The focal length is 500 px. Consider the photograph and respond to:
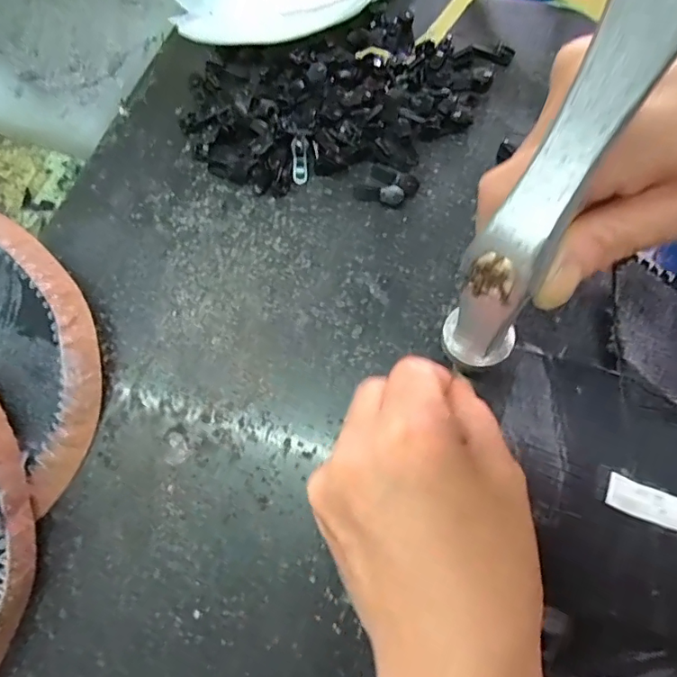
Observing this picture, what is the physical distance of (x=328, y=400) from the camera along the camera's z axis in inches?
9.10

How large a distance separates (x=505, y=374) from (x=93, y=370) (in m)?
0.187

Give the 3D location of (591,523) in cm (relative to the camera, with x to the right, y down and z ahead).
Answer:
(9.8, 7.2, 19.4)

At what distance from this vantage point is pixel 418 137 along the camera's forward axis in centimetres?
28.8

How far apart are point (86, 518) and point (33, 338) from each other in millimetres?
83

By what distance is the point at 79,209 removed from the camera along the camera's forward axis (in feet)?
0.922

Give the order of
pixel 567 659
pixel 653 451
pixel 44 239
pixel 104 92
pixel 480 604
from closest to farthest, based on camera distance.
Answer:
pixel 480 604
pixel 567 659
pixel 653 451
pixel 44 239
pixel 104 92

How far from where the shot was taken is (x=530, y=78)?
30.8 centimetres

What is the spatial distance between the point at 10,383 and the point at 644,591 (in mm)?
268

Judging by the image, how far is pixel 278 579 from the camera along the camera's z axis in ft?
0.663

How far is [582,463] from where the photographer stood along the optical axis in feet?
0.661

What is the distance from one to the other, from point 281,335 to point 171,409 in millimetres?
62

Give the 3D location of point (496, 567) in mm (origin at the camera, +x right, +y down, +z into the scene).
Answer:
(45, 65, 142)

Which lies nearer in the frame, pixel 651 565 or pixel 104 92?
pixel 651 565

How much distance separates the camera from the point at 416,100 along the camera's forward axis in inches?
11.59

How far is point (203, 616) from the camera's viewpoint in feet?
0.650

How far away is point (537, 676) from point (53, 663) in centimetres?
17.7

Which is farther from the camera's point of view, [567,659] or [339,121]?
[339,121]

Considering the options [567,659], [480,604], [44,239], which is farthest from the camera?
[44,239]

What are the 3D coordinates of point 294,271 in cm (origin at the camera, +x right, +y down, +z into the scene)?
(-2.3, -3.5, 25.9)

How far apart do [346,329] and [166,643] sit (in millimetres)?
151

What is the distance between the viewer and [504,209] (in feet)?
0.476
